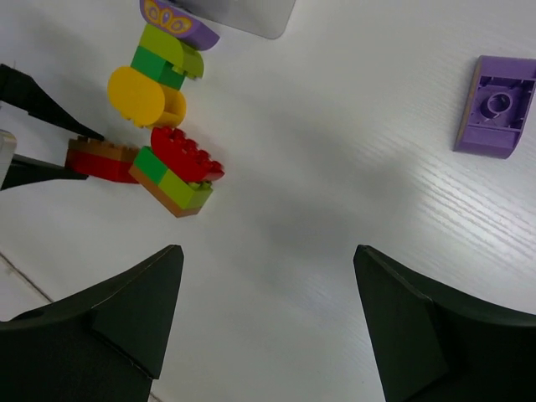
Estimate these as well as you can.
how far left-right is the purple brick at x=496, y=105 relative to the hand
0.142 m to the right
Determine the axial distance between the fingertips and the purple brick at x=496, y=105.
0.098 m
